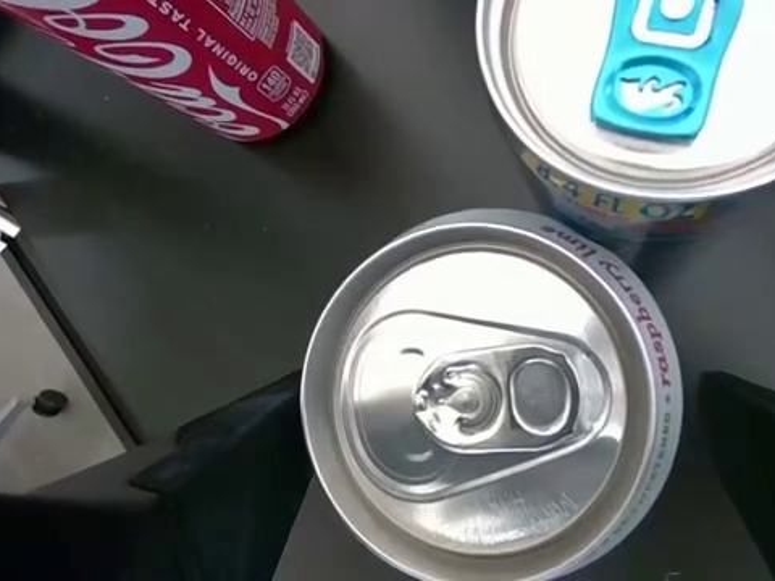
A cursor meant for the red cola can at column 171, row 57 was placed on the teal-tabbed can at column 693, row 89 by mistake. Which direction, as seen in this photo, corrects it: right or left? left
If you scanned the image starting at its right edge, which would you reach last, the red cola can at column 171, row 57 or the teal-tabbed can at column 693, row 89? the red cola can
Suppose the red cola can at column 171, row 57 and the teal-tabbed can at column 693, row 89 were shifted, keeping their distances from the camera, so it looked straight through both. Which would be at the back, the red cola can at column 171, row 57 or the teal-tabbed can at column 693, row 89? the red cola can
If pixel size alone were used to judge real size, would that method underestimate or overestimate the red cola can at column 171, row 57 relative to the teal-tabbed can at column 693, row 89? underestimate
